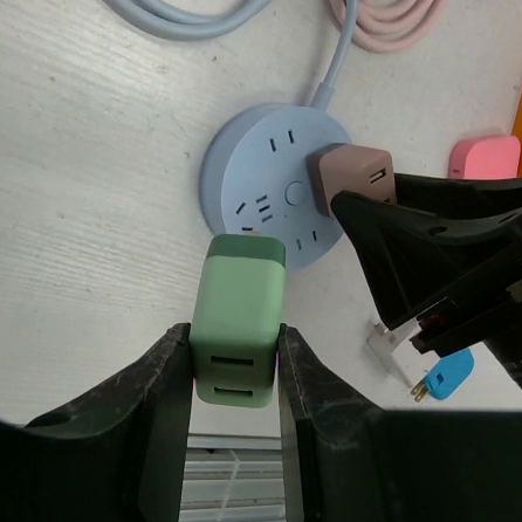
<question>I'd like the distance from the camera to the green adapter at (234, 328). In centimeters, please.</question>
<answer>13 cm.</answer>
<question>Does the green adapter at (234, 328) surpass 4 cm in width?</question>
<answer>Nope.</answer>
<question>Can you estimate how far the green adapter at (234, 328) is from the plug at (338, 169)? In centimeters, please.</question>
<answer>15 cm.</answer>
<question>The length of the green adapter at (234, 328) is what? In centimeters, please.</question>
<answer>6 cm.</answer>
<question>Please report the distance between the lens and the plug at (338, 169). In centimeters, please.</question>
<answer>25 cm.</answer>
